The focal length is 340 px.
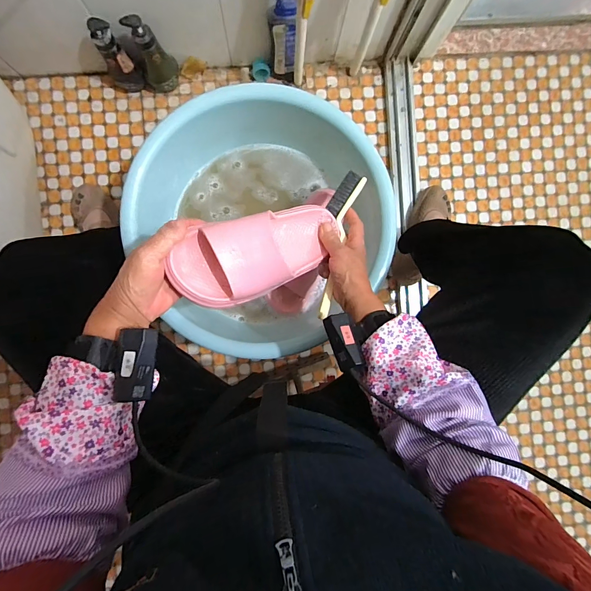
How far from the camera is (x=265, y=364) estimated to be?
83.3 centimetres

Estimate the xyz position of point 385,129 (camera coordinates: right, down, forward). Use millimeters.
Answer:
(225, -415, 844)

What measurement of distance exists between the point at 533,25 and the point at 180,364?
3.701 ft

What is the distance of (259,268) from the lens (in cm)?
40.0

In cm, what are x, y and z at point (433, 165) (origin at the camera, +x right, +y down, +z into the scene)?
(34.6, -32.5, 84.7)

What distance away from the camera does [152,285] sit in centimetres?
36.1

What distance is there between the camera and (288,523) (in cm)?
20.4

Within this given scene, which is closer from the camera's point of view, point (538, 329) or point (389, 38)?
point (538, 329)

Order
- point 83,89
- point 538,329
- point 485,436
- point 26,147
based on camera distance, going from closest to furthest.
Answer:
point 485,436, point 538,329, point 26,147, point 83,89

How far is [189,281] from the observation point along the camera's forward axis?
394 millimetres

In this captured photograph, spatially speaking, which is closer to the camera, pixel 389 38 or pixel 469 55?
pixel 389 38

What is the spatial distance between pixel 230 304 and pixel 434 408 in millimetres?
258

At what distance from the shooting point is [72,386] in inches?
12.23

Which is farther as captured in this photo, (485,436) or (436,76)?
(436,76)

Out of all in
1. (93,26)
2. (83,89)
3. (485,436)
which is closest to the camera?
(485,436)

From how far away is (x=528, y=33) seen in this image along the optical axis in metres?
0.84

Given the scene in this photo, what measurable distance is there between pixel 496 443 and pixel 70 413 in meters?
0.39

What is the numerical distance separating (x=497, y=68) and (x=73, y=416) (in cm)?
111.4

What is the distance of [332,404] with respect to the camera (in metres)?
0.46

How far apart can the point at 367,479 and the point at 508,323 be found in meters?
0.25

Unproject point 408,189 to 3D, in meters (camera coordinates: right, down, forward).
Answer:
(0.276, -0.257, 0.824)

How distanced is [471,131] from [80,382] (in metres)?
0.98

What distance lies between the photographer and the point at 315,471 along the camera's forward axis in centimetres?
24.4
